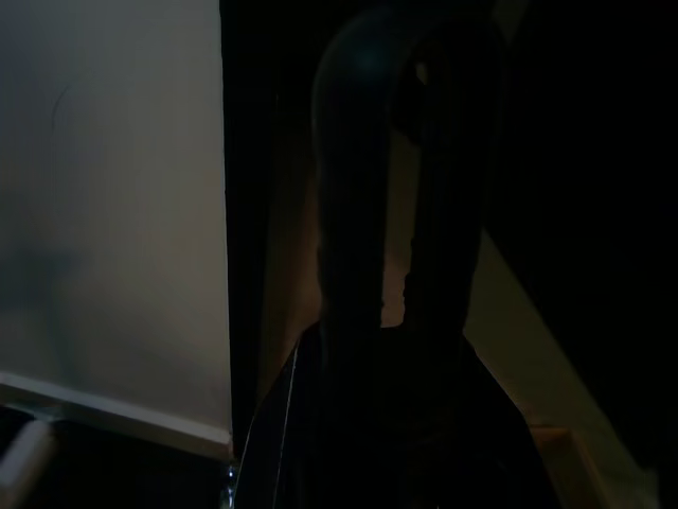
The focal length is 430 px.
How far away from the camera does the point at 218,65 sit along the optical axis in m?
0.277

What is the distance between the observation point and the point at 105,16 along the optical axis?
26.4 cm

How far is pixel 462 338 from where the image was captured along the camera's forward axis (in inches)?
2.94

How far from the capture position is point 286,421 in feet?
0.220
